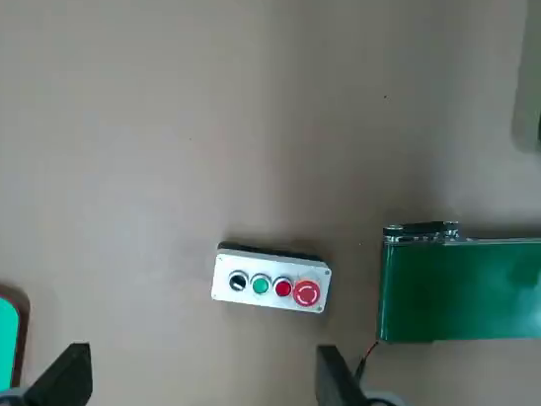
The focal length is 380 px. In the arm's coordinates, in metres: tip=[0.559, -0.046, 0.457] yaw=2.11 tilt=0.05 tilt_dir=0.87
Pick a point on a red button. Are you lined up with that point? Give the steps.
Red button: at (307, 290)
Where the gripper would land: (221, 207)
Error right in the image ≈ 0.123 m
Error up in the image ≈ -0.108 m
Image right, in the arm's axes = (cos(yaw), sin(yaw)) = (cos(2.11), sin(2.11)) = (-0.513, 0.858)
Image up, in the arm's axes = (-sin(yaw), cos(yaw)) = (-0.858, -0.513)
Move = error right × image right + error up × image up = 0.123 × (-0.513, 0.858) + (-0.108) × (-0.858, -0.513) = (0.030, 0.161) m
Goal = tip + move = (0.559, -0.046) + (0.030, 0.161) = (0.589, 0.115) m
Length of the move = √(0.030² + 0.161²) = 0.164 m
Lined up (within 0.02 m)? 0.164 ≥ 0.02, so no
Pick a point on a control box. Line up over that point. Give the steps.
Control box: at (266, 278)
Where the gripper would land: (221, 207)
Error right in the image ≈ 0.065 m
Error up in the image ≈ -0.094 m
Image right, in the arm's axes = (cos(yaw), sin(yaw)) = (cos(2.11), sin(2.11)) = (-0.513, 0.858)
Image up, in the arm's axes = (-sin(yaw), cos(yaw)) = (-0.858, -0.513)
Move = error right × image right + error up × image up = 0.065 × (-0.513, 0.858) + (-0.094) × (-0.858, -0.513) = (0.047, 0.104) m
Goal = tip + move = (0.559, -0.046) + (0.047, 0.104) = (0.606, 0.058) m
Length of the move = √(0.047² + 0.104²) = 0.114 m
Lined up already (within 0.02 m)? 0.114 ≥ 0.02, so no
